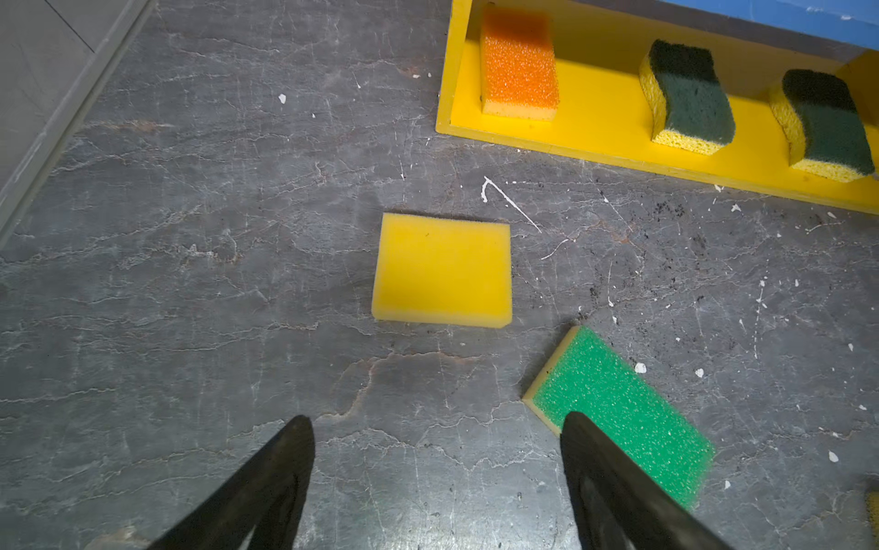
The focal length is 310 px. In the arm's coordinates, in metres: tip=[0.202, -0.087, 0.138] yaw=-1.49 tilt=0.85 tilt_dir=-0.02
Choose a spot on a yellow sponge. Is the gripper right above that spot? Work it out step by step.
Yellow sponge: pixel (442, 271)
Going straight down, the gripper lands at: (415, 413)
Gap right in the image ≈ 0.016 m
Gap up in the image ≈ 0.088 m
Image right, in the arm's axes = (cos(yaw), sin(yaw)) = (cos(-1.49), sin(-1.49)) = (0.081, -0.997)
Image up, in the arm's axes = (-sin(yaw), cos(yaw)) = (0.997, 0.081)
Move = gap right × image right + gap up × image up = 0.016 × (0.081, -0.997) + 0.088 × (0.997, 0.081) = (0.089, -0.009) m
New position = tip + move = (0.202, -0.087) + (0.089, -0.009) = (0.291, -0.096) m
Length of the move = √(0.089² + (-0.009)²) = 0.089 m
Lined up (within 0.02 m)? 0.089 ≥ 0.02, so no
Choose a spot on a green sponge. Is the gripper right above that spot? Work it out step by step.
Green sponge: pixel (619, 409)
Going straight down, the gripper lands at: (415, 413)
Gap right in the image ≈ 0.142 m
Gap up in the image ≈ 0.002 m
Image right, in the arm's axes = (cos(yaw), sin(yaw)) = (cos(-1.49), sin(-1.49)) = (0.081, -0.997)
Image up, in the arm's axes = (-sin(yaw), cos(yaw)) = (0.997, 0.081)
Move = gap right × image right + gap up × image up = 0.142 × (0.081, -0.997) + 0.002 × (0.997, 0.081) = (0.013, -0.141) m
New position = tip + move = (0.202, -0.087) + (0.013, -0.141) = (0.215, -0.228) m
Length of the move = √(0.013² + (-0.141)²) = 0.142 m
Lined up (within 0.02 m)? 0.142 ≥ 0.02, so no
